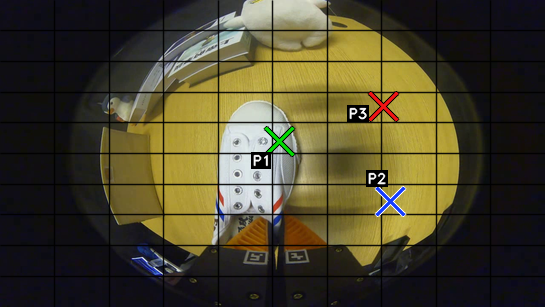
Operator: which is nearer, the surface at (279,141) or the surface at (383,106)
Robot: The surface at (279,141)
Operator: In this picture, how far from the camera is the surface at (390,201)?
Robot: 14.2 cm
